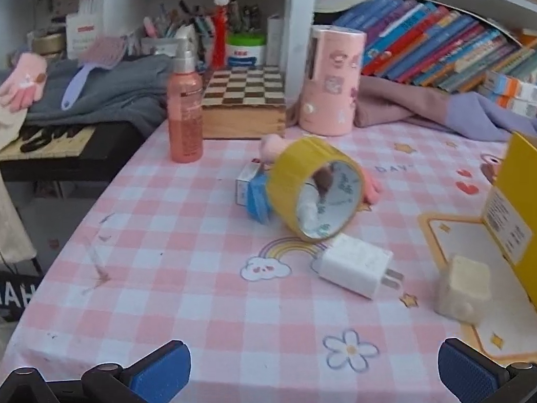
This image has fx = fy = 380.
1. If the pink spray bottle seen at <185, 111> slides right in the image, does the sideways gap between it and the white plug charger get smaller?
yes
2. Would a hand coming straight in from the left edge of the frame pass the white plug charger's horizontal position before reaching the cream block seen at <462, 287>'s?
yes
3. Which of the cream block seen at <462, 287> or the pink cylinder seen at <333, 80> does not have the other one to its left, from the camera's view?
the pink cylinder
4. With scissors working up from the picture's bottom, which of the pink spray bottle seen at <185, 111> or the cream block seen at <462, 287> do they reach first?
the cream block
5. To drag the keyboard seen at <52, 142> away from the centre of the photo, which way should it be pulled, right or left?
left
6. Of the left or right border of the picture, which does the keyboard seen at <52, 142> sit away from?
right
